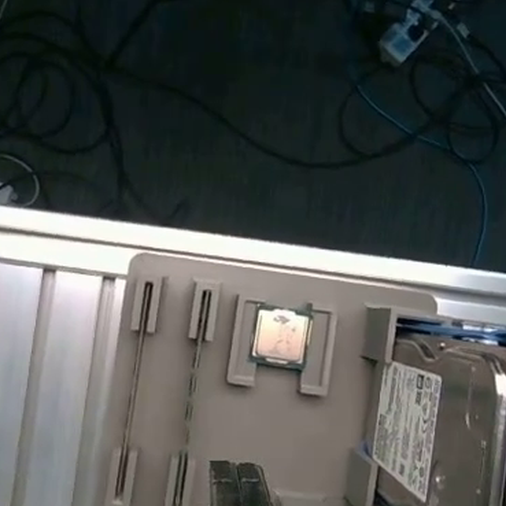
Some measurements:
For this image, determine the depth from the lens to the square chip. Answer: roughly 13.6 inches
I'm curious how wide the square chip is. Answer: roughly 1.4 inches
